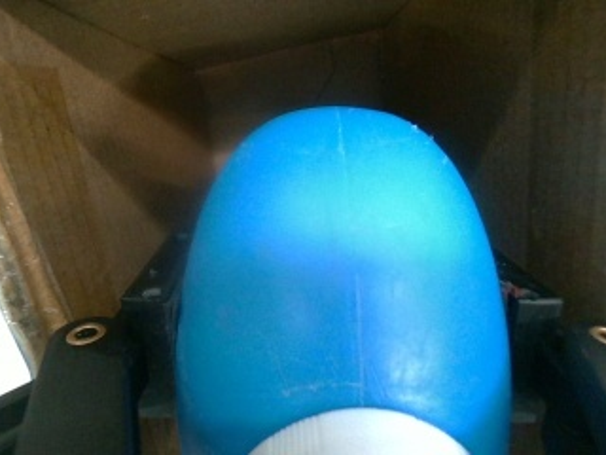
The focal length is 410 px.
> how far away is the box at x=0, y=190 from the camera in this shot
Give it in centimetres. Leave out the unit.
6.1
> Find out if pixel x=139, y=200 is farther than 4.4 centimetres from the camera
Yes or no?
yes
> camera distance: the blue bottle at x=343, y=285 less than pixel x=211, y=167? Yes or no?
yes
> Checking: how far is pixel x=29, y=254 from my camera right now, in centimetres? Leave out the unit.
6.6
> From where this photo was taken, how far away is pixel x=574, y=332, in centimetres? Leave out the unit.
7.1
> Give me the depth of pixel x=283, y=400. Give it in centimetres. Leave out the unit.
6.2
